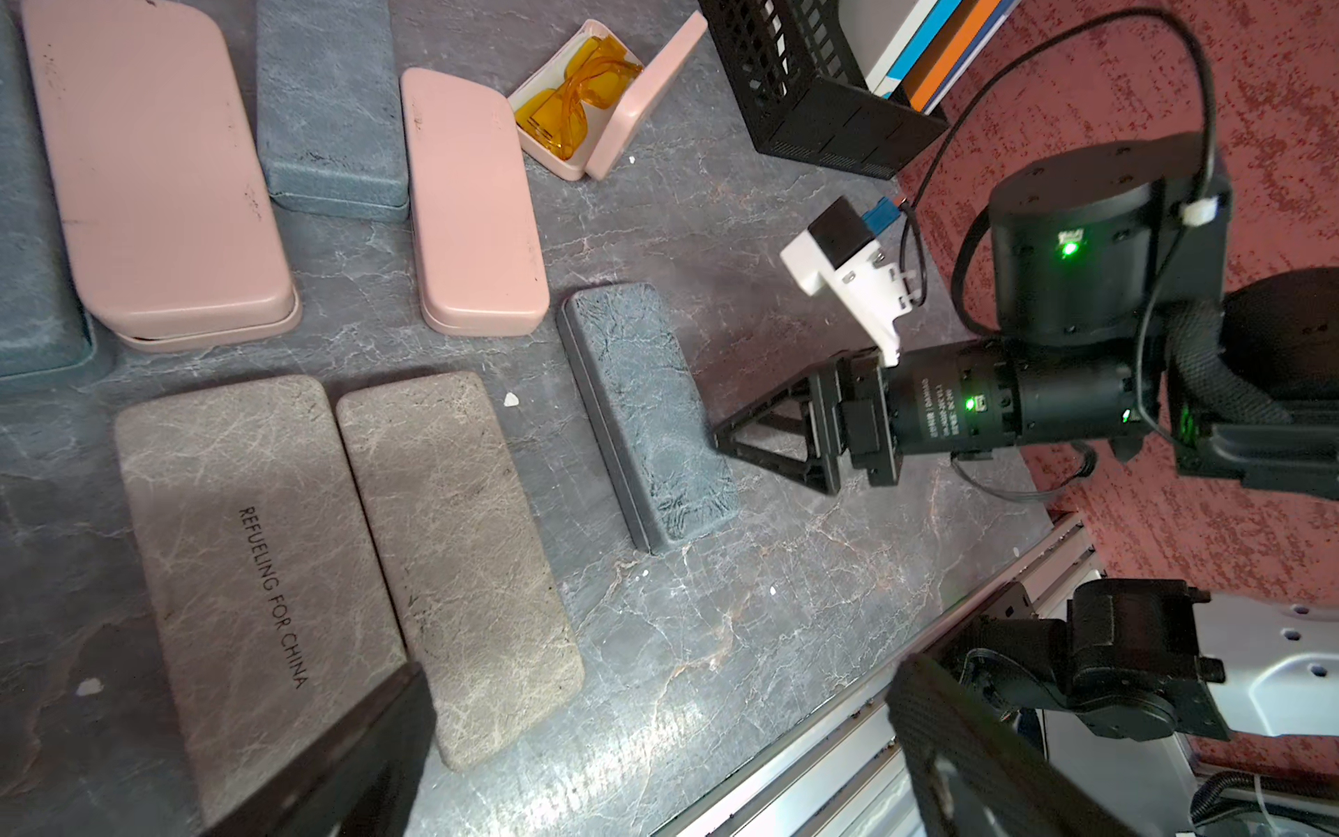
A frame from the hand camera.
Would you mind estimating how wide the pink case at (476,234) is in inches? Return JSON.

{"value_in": 2.8}

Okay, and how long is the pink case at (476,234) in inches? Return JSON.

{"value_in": 6.6}

